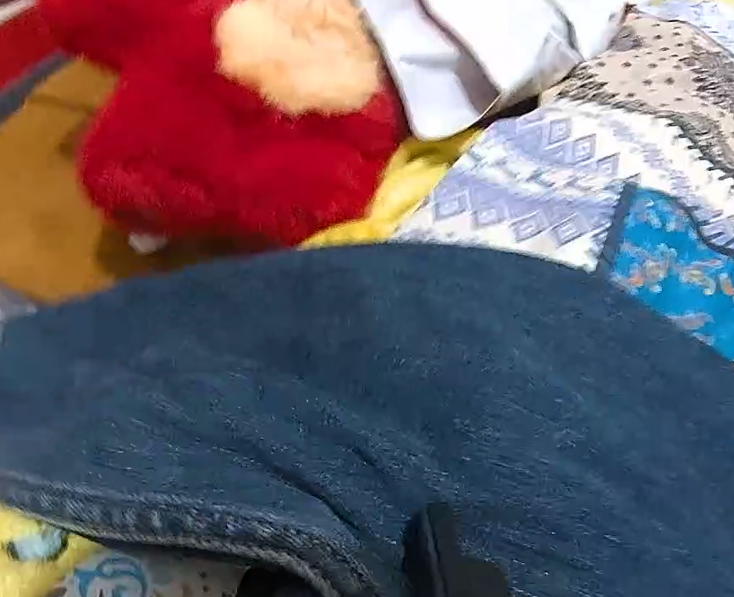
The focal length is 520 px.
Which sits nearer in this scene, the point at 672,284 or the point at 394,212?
the point at 672,284

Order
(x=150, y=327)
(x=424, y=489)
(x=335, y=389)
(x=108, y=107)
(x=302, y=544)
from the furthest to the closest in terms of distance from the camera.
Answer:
(x=108, y=107) > (x=150, y=327) > (x=335, y=389) > (x=424, y=489) > (x=302, y=544)

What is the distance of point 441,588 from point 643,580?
0.080m

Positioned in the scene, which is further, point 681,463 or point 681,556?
point 681,463

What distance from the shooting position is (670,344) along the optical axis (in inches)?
6.70

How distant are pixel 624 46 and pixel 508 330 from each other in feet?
1.261

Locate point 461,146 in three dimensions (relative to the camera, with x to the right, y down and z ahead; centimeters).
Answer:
(5.5, -9.2, 29.9)

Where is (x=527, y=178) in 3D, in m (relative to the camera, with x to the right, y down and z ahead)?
(0.078, -0.061, 0.244)

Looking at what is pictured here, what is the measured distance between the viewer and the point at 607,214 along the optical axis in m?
0.220

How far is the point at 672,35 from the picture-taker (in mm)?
388

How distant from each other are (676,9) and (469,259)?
1.624 feet

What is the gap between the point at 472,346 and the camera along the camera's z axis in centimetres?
15.4

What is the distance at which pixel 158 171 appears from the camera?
0.236 metres

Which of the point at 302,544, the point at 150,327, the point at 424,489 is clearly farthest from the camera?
the point at 150,327

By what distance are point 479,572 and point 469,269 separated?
116 mm

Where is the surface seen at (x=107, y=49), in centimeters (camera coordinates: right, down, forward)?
(-15.1, -15.5, 25.7)

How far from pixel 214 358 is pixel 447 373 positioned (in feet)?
0.233

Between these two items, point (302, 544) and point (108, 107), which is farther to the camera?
point (108, 107)

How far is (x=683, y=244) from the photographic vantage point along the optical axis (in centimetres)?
23.1

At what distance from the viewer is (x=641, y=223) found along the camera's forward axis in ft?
0.733

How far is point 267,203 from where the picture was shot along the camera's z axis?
0.256m

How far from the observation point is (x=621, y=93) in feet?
1.124

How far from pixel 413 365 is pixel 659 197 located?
18.4 centimetres
